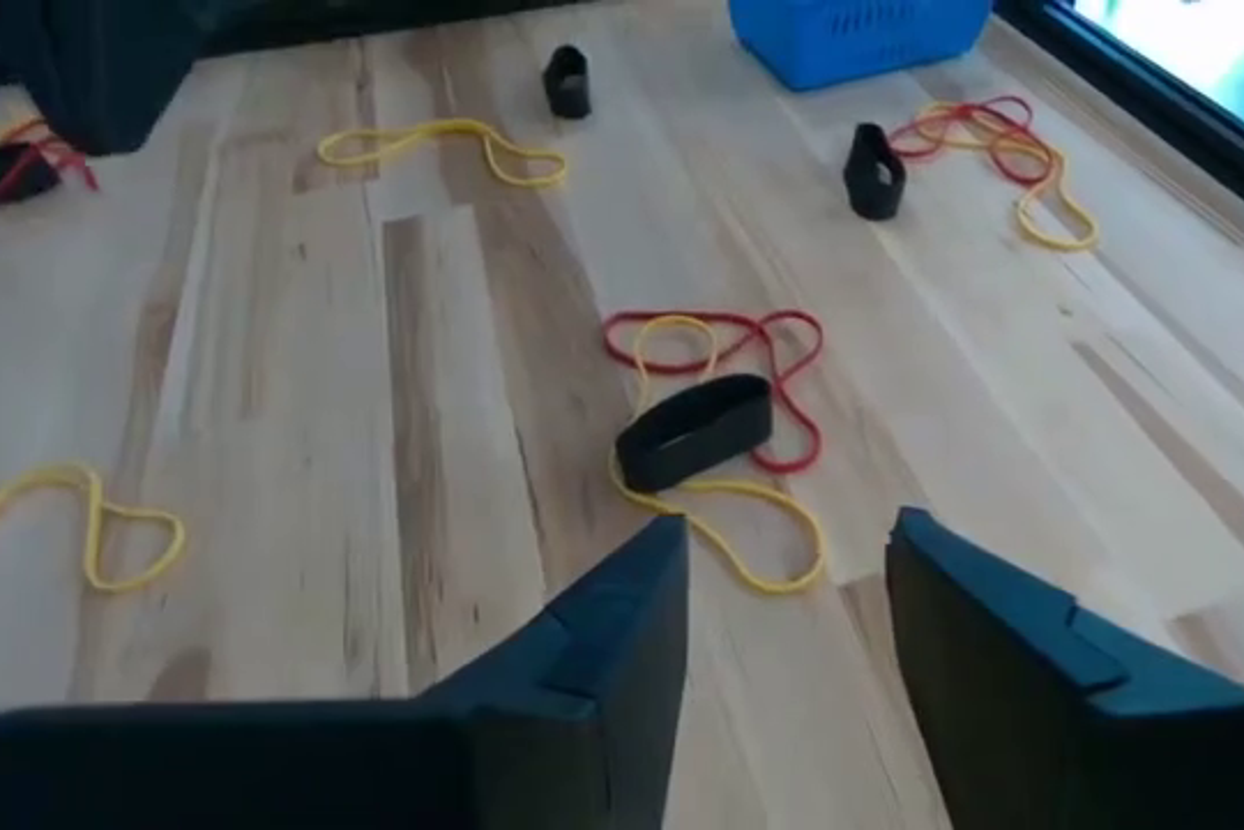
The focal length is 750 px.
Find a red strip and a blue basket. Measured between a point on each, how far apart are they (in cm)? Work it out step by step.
Red strip: pixel (719, 319), depth ≈ 31.6 cm
Blue basket: pixel (828, 42), depth ≈ 41.6 cm
Offset across the image ≈ 17.8 cm
Depth offset = 41.6 - 31.6 = 10.0 cm
Total distance = √(offset across the image² + depth offset²) = √(17.8² + 10.0²) = 20.4 cm
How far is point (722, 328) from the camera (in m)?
0.313
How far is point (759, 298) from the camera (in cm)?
32.5
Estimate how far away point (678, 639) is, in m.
0.090
